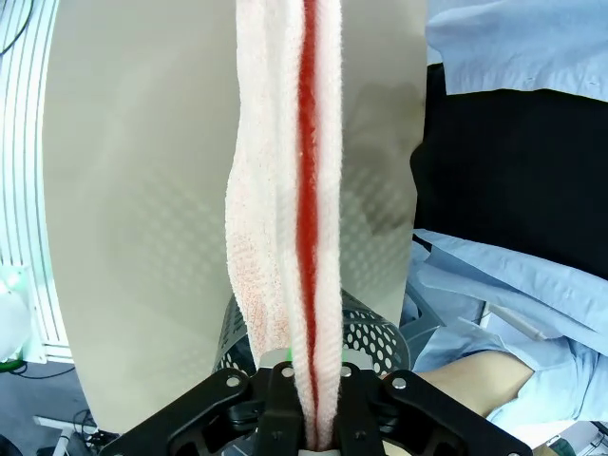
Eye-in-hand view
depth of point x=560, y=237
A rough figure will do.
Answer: Maybe 31cm.
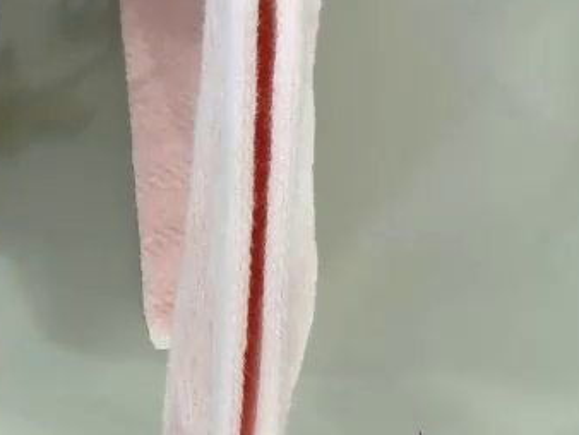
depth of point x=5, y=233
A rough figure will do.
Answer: Maybe 52cm.
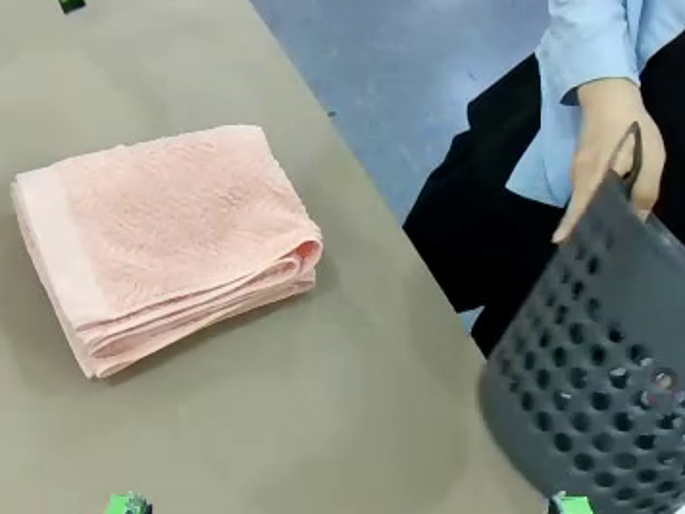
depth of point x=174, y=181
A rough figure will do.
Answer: Maybe 64cm.
